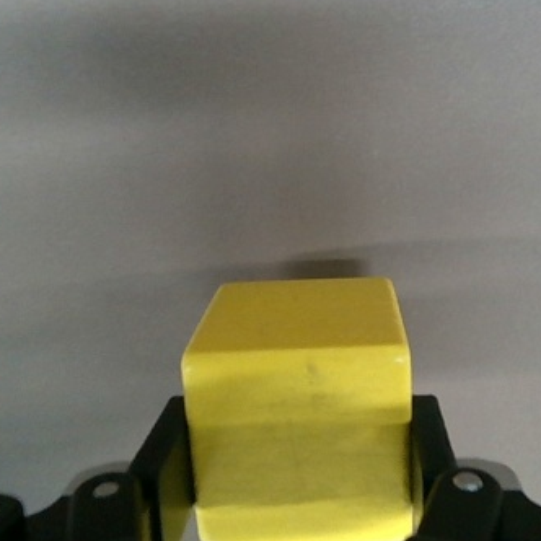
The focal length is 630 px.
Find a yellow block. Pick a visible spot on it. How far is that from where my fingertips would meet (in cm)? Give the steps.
Where the fingertips would meet: at (303, 426), depth ≈ 16.4 cm
Yellow block: at (295, 416), depth ≈ 13.7 cm
Forward = object depth - fingertip depth = 13.7 - 16.4 = -2.7 cm
Right of the fingertips ≈ 0.0 cm
Down from the fingertips ≈ -1.2 cm
Distance = sqrt(forward^2 + right^2 + down^2) = sqrt((-2.7)^2 + 0.0^2 + (-1.2)^2) = 3.0 cm
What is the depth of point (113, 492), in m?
0.113
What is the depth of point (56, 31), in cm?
17.6
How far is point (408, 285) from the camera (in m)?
0.203
